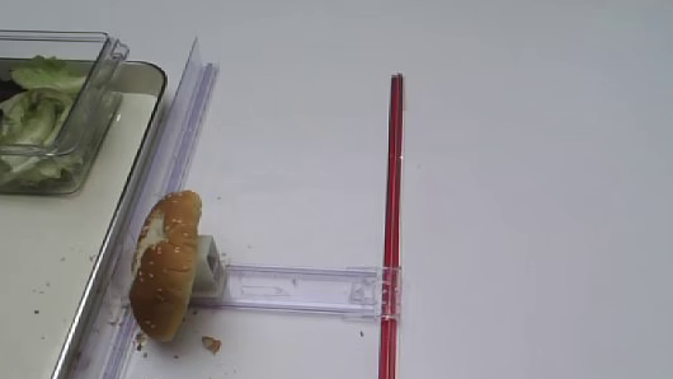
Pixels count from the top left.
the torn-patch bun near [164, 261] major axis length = 8.4 centimetres
